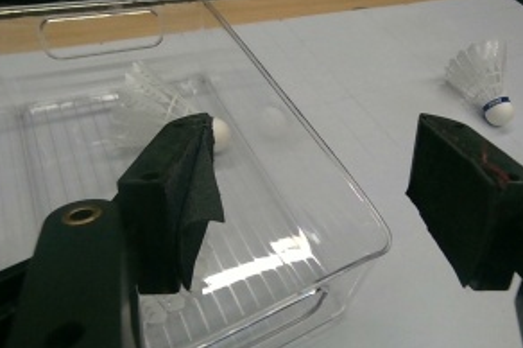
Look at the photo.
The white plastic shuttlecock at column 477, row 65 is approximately 4.6 centimeters in width.
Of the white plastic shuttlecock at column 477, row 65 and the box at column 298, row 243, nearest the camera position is the box.
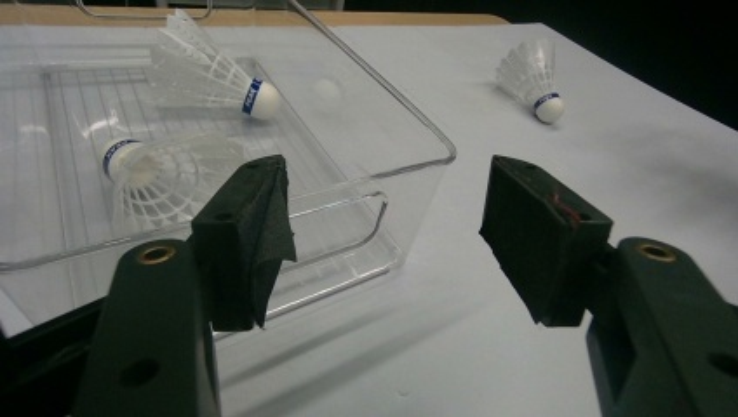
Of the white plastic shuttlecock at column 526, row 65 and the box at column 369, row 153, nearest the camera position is the box.
